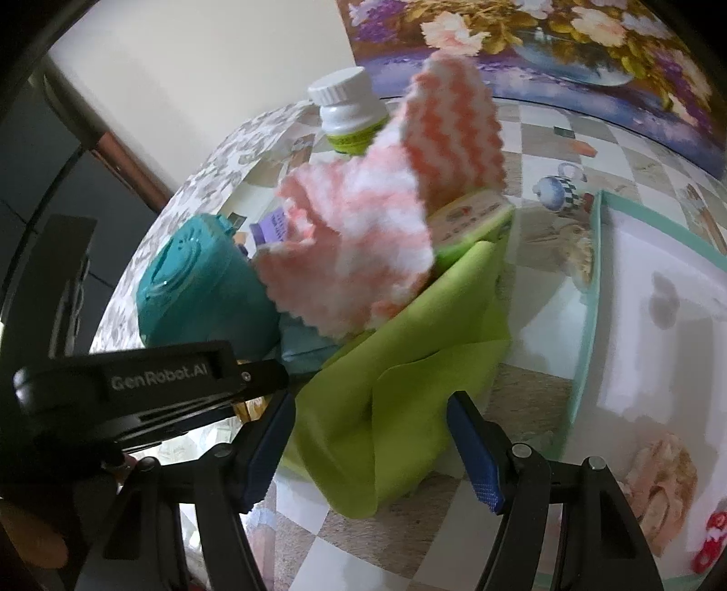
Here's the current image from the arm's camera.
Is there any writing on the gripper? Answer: Yes, there is.
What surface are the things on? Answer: A table with a checkered covering
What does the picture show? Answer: A black gripper reaches toward a pile of cloths and other items on a checkered tabletop, beside a white bin with a teal rim.
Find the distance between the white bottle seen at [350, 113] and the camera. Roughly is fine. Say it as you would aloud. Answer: Seventeen centimetres
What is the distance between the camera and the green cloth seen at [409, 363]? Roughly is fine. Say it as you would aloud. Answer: Twelve centimetres
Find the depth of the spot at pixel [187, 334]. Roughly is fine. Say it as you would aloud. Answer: Thirteen centimetres
